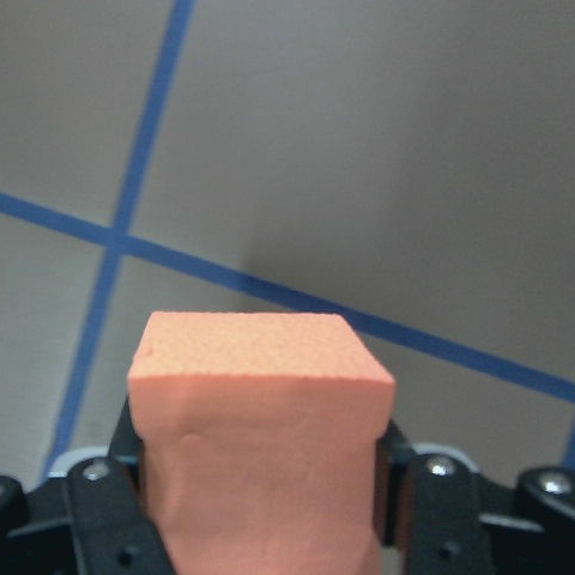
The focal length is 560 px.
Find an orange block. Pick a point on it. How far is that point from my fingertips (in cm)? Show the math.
Where the fingertips would meet: at (250, 421), depth ≈ 15.9 cm
Orange block: at (260, 410), depth ≈ 13.1 cm
Forward = object depth - fingertip depth = 13.1 - 15.9 = -2.8 cm
Right of the fingertips ≈ 0.0 cm
Down from the fingertips ≈ -1.0 cm
Total distance = √(forward² + right² + down²) = √((-2.8)² + 0.0² + (-1.0)²) = 3.0 cm
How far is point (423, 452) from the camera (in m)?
0.118
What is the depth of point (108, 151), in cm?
28.0
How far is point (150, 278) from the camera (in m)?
0.281
